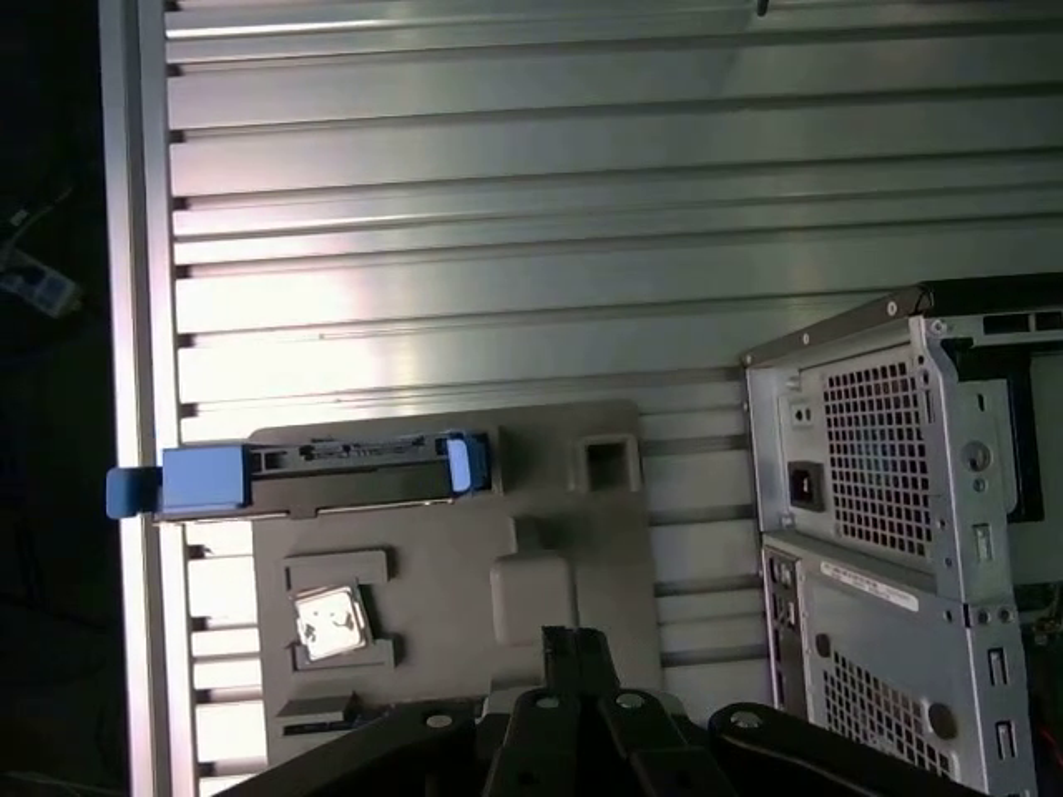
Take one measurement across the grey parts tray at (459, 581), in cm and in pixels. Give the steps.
True size: about 21.7 cm
Edges: (258, 596), (652, 562)
Apparent size = sqrt((652 - 258)^2 + (596 - 562)^2) = 395 px
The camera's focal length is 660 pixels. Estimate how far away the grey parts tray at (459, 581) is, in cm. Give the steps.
Distance from the camera = focal length * true size / apparent size = 660 * 21.7 / 395 = 36.3 cm
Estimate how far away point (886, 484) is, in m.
0.264
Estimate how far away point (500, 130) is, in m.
0.382
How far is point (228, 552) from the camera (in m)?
0.366
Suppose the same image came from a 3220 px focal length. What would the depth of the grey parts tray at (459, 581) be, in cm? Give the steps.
Distance from the camera = focal length * true size / apparent size = 3220 * 21.7 / 395 = 176.9 cm
